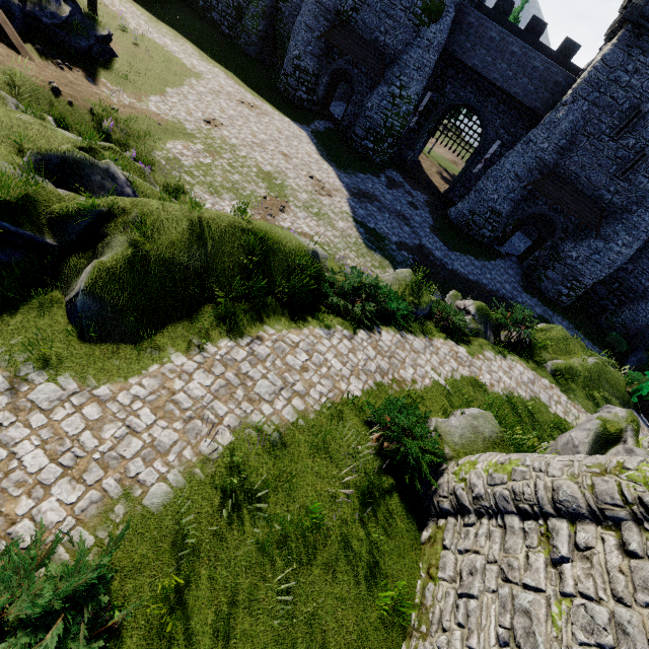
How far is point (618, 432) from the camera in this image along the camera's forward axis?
748cm

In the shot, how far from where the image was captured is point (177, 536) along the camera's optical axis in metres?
5.16

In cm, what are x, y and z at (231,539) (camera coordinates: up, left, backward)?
(-360, 155, -541)

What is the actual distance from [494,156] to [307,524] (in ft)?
103

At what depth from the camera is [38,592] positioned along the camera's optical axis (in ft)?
11.8

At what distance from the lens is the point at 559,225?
24.6 meters

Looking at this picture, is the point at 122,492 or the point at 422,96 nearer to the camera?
the point at 122,492

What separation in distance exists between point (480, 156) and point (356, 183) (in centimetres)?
1227

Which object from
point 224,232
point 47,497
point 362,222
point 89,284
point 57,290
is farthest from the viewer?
point 362,222

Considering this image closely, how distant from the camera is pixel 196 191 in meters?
15.4

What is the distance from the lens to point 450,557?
6117 mm

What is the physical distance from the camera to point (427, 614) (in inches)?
223

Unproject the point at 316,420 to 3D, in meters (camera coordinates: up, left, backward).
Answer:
(-2.18, 0.17, -7.38)

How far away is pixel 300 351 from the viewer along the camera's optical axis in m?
8.40

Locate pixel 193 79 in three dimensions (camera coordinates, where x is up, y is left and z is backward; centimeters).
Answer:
(1691, 907, -2241)

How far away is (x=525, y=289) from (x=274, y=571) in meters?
26.4

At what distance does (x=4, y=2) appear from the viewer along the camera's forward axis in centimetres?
1343

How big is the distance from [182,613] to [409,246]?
20.2 m

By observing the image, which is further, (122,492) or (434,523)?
(434,523)

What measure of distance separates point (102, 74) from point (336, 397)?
21.6 m

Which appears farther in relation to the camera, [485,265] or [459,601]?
[485,265]

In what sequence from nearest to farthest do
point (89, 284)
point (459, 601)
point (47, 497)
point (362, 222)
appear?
point (47, 497)
point (459, 601)
point (89, 284)
point (362, 222)

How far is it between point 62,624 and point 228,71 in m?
33.1
